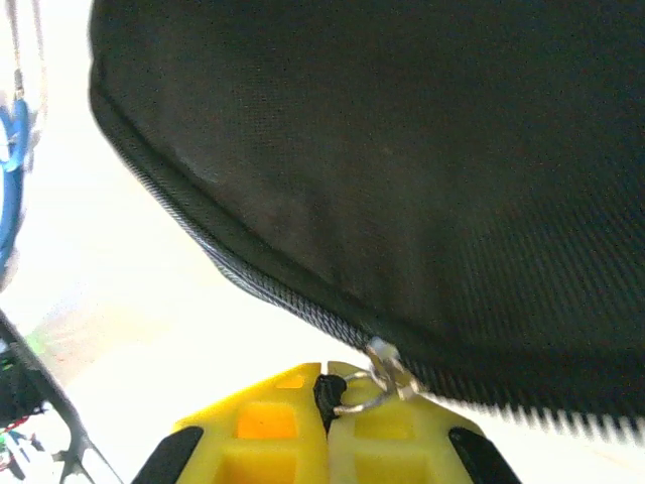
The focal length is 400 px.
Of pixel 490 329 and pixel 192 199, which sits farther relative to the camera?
pixel 192 199

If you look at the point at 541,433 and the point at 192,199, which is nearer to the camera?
the point at 541,433

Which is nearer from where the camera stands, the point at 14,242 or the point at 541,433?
the point at 541,433

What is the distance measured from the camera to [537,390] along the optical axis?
115 millimetres

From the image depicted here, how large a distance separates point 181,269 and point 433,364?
0.556ft

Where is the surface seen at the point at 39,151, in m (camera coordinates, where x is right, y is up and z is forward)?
(-0.236, 0.076, 0.329)

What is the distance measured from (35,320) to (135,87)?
24.1 cm

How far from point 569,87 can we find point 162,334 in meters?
0.25

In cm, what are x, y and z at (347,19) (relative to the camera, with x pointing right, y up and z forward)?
(1.2, 9.8, 17.4)

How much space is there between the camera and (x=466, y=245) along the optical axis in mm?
146

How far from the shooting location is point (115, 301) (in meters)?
0.28

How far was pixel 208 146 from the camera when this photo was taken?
0.699ft

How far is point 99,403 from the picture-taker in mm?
303

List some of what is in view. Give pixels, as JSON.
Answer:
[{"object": "slider", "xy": [388, 365]}]

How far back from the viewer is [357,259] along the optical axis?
163 mm

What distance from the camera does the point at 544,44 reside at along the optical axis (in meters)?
0.14

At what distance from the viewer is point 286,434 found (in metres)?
0.07

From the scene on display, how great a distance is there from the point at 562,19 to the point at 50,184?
359 millimetres
